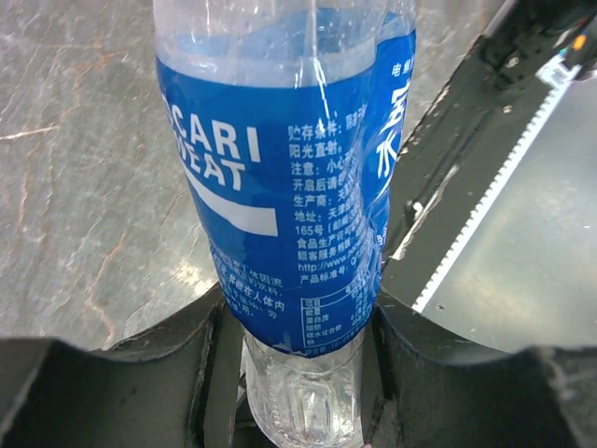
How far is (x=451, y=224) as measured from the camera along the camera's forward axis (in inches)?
16.70

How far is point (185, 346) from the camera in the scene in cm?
7.0

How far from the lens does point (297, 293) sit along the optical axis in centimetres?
7.8

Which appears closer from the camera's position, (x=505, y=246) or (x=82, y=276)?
(x=82, y=276)

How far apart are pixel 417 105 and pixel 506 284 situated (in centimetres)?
23.9

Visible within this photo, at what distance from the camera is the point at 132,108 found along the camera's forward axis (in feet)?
1.177

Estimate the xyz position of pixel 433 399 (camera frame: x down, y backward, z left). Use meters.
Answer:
(0.029, -0.060, -0.022)

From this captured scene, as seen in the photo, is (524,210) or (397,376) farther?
(524,210)

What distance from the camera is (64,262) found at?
0.352 m

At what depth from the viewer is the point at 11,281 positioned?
0.344m

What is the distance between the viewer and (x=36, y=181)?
1.132 feet

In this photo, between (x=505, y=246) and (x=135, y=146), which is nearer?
(x=135, y=146)

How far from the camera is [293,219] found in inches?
2.61

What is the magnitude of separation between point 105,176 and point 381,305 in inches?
13.42

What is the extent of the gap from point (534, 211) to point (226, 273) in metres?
0.471

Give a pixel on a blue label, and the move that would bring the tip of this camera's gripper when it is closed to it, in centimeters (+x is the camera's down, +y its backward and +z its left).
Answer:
(281,178), offset (-2.7, 8.8, 0.2)

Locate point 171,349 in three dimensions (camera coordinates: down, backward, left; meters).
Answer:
(0.023, -0.067, 0.025)

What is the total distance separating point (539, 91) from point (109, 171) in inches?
19.58
